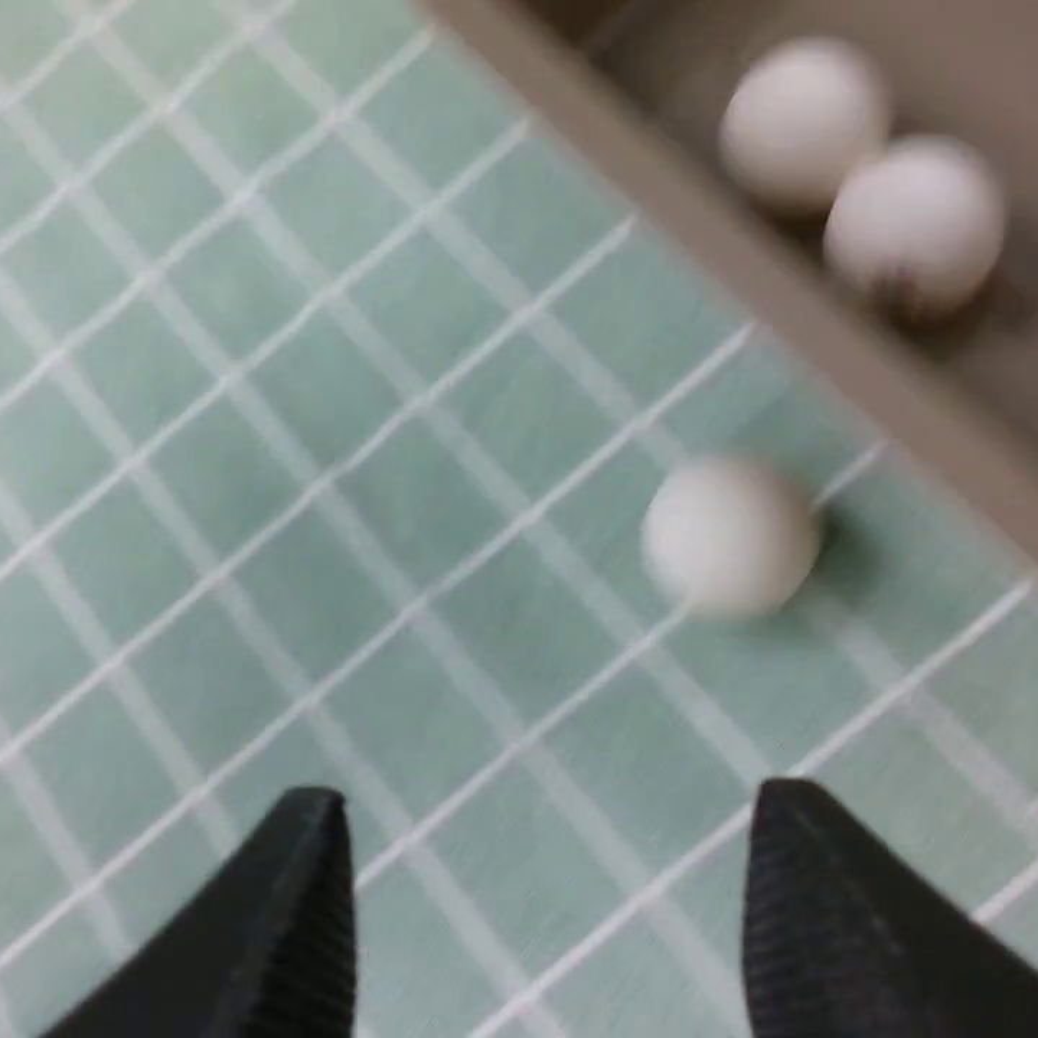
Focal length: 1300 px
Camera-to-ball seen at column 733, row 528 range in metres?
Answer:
0.309 m.
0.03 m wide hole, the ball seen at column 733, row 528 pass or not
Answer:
No.
